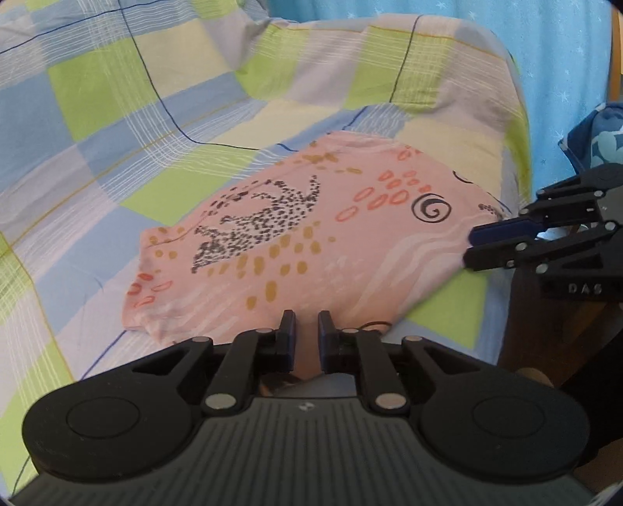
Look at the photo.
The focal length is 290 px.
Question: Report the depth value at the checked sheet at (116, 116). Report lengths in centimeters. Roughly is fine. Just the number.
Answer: 38

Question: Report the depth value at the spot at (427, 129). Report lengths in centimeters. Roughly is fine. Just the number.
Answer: 37

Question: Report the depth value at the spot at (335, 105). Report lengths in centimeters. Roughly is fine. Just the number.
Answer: 48

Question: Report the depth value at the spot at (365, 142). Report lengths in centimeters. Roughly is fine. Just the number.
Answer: 30

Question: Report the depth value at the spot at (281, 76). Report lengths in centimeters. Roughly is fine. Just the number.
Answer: 53

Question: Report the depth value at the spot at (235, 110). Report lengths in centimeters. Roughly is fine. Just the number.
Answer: 54

